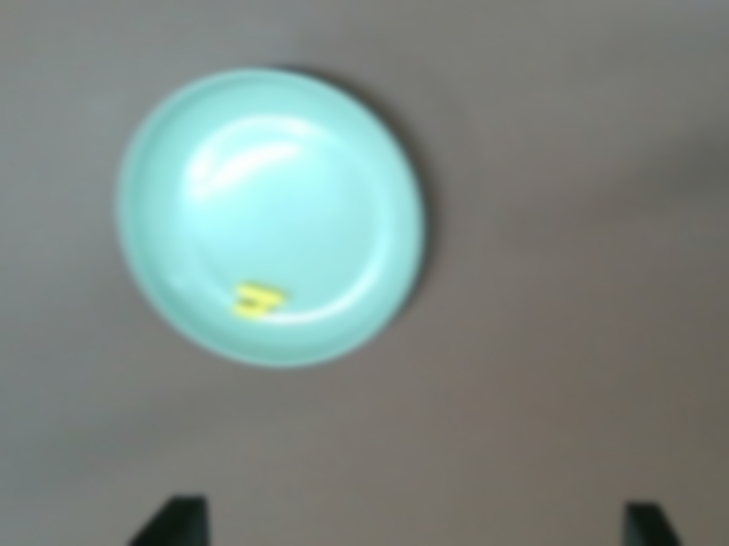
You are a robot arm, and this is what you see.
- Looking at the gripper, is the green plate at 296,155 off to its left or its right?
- Left
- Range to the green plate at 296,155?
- Around 47.2 centimeters
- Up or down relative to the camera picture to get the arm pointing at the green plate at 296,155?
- Up
